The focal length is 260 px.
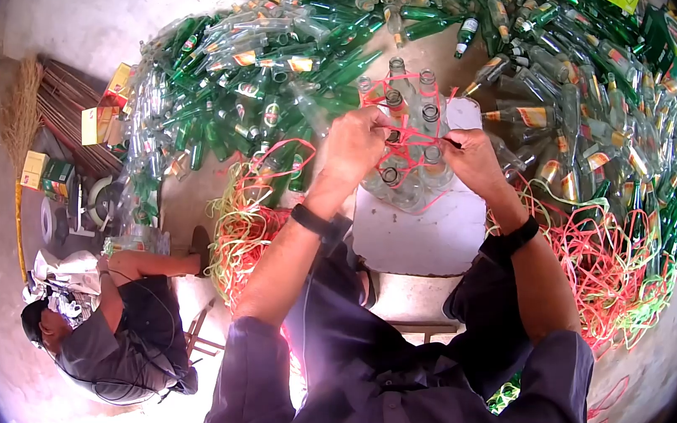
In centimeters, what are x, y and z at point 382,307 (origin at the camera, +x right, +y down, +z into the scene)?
(14.8, 32.3, 81.9)

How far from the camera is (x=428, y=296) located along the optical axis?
2.548 feet

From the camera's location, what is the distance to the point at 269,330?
0.973 ft

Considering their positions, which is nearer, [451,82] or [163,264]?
[451,82]

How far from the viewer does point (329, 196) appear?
1.014ft

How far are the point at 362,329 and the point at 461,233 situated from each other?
1.048 feet

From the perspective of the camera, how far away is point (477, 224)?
0.54 meters

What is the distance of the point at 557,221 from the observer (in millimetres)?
603

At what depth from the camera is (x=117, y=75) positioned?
1.17 metres

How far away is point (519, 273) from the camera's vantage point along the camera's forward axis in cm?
27.8

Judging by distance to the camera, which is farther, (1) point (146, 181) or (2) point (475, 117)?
(1) point (146, 181)

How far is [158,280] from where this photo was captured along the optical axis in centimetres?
81.7

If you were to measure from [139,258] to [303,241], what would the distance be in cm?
86.8

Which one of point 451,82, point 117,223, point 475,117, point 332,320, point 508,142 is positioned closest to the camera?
point 332,320

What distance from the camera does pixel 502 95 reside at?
73.8cm

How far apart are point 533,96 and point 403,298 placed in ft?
2.68

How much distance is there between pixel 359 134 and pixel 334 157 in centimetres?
4.3

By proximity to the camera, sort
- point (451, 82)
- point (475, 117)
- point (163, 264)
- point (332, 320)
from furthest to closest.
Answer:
point (163, 264) → point (451, 82) → point (475, 117) → point (332, 320)

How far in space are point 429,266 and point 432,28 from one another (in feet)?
2.96

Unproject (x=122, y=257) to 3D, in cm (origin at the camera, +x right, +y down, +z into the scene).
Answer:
(-81.1, 18.6, 70.9)

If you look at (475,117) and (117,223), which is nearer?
(475,117)

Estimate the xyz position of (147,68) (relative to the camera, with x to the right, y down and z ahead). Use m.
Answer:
(-1.345, -0.992, 1.227)

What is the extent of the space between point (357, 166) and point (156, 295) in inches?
35.67
